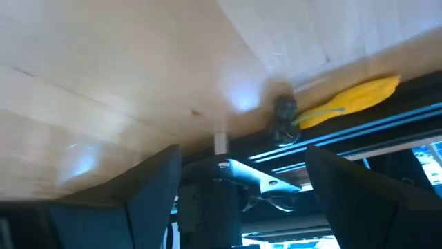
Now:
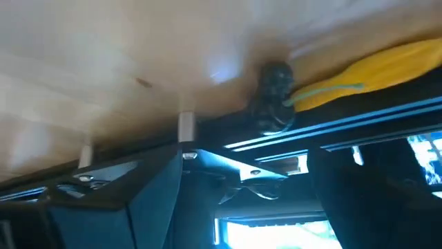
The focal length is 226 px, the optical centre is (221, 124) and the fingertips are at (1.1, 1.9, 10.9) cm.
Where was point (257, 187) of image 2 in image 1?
[275, 199]
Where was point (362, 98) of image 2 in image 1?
[347, 117]
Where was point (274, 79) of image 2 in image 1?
[284, 107]
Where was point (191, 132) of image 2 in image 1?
[225, 147]
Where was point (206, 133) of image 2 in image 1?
[235, 148]
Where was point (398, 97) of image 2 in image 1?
[373, 114]
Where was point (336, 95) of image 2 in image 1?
[328, 116]
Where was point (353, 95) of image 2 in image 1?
[340, 115]
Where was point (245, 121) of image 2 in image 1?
[264, 137]
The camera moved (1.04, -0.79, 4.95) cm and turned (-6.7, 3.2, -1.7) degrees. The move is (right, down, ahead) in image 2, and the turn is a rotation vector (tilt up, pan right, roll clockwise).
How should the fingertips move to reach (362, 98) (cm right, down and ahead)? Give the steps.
Match in image 1: (347, 117)
Lens distortion: small
With the camera's turn undone = (347, 117) rotated by (6.7, -3.2, 1.7) degrees = (333, 94)
Parallax in x = 333 - 362 = -29 px
Pixels from centre = 333 - 221 = 112 px
Depth = (focal length · move right - pixels from centre · move ahead) / parallax = (226 · 1.04 - 112 · 4.95) / (-29) = (235.04 - 554.4) / (-29) = -319.36 / (-29) = 11.0 cm
Right of the camera = (x - centre x) · depth / focal length = (362 - 221) · 11.0 / 226 = 6.9 cm
Down from the camera = (y - centre y) · depth / focal length = (98 - 124) · 11.0 / 226 = -1.3 cm
Offset = (right, down, depth) - fingertips = (6.9, -1.3, 11.0) - (1.1, 1.9, 10.9) = (5.8, -3.2, 0.1) cm
Would closing now pinch that exact spot? no
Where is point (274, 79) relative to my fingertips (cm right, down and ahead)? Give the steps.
Match in image 1: (284, 107)
Lens distortion: small
With the camera's turn undone = (284, 107) rotated by (6.7, -3.2, 1.7) degrees = (272, 82)
Parallax in y = 82 - 79 = 3 px, too small to triangulate
Depth by eye ≈ 9.8 cm
Right of the camera = (x - centre x) · depth / focal length = (274 - 221) · 9.8 / 226 = 2.3 cm
Down from the camera = (y - centre y) · depth / focal length = (79 - 124) · 9.8 / 226 = -2.0 cm
Offset = (right, down, depth) - fingertips = (2.3, -2.0, 9.8) - (1.1, 1.9, 10.9) = (1.2, -3.9, -1.1) cm
Would closing now pinch that exact spot? no
